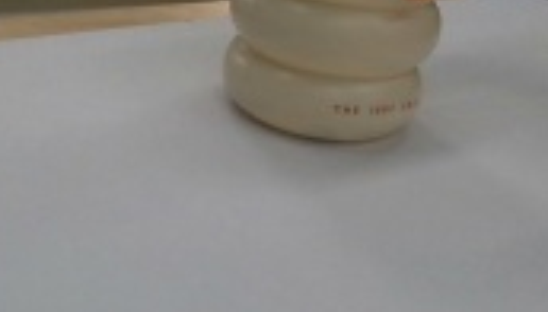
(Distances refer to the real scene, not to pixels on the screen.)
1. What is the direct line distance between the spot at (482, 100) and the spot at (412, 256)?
roughly 191 millimetres
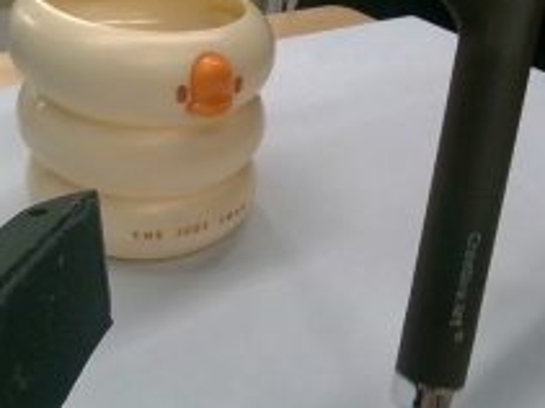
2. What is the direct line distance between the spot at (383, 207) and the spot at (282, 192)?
roughly 54 millimetres
